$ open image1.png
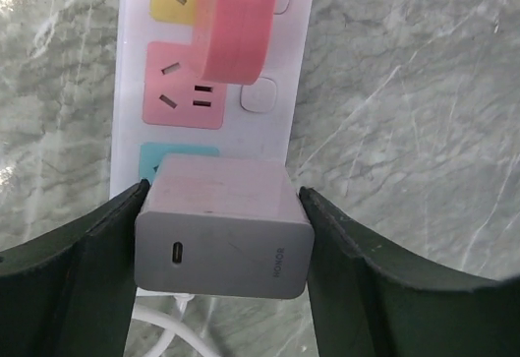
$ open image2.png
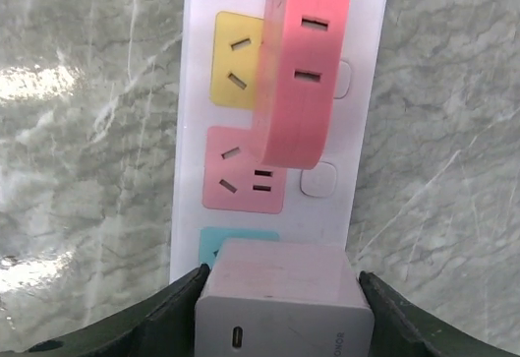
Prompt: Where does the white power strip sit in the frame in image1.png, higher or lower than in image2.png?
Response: higher

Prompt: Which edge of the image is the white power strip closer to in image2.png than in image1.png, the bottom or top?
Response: bottom

